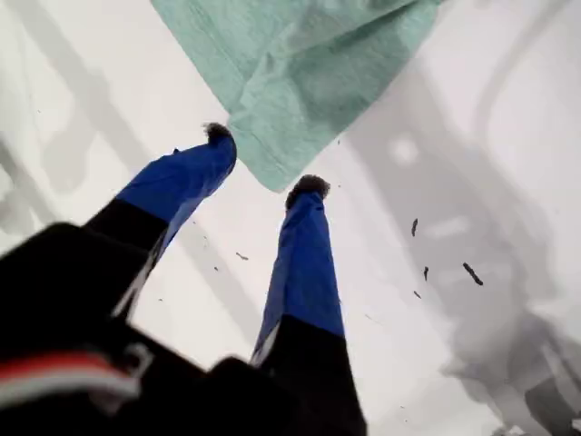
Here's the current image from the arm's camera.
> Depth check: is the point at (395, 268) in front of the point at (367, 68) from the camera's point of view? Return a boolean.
false
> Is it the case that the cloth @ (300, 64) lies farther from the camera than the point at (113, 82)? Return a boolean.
false
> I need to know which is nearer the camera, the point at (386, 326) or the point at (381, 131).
the point at (381, 131)
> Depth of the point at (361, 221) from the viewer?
0.270 m
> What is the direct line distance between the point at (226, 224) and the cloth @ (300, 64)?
0.135 m
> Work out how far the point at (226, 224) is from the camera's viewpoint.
0.327 m
